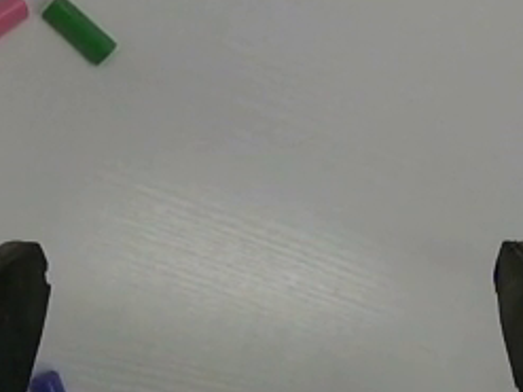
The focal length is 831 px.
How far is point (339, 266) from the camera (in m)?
0.391
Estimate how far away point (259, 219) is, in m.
0.372
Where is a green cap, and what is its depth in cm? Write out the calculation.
Position in the image: (77, 30)
Opposite edges: (49, 3), (106, 57)
Size in the image = √((106 - 49)² + (57 - 3)²) = 79 px
Real size ≈ 3.0 cm
Depth = focal length × real size / size in the image = 831 × 3.0 / 79 = 31.6 cm
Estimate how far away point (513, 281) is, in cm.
14.2
